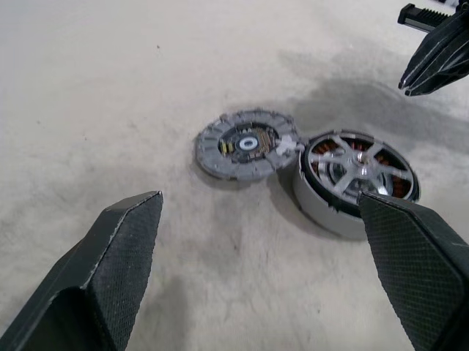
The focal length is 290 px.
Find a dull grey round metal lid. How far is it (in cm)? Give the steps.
Position in the image: (245, 145)
Endpoints: (196, 155), (297, 135)
Size in the image = √((297 − 196)² + (155 − 135)²) = 103 px
Physical size ≈ 8.5 cm
Distance from the camera = focal length × physical size / size in the image = 290 × 8.5 / 103 = 23.9 cm
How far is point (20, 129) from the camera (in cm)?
25.2
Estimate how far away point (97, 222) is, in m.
0.074
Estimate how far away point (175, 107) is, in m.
0.289
